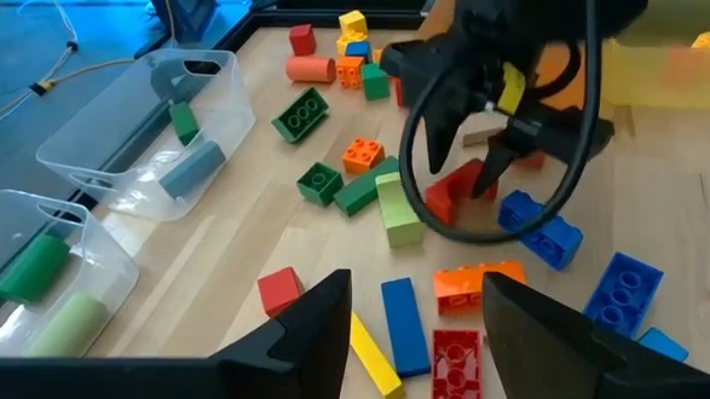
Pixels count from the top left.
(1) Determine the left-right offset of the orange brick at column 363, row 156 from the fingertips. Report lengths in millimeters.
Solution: 19 millimeters to the left, more or less.
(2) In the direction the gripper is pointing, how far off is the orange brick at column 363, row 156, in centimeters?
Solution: Close to 29.6 centimeters.
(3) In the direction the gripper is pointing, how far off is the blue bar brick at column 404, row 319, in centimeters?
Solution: Roughly 15.3 centimeters ahead of the tips.
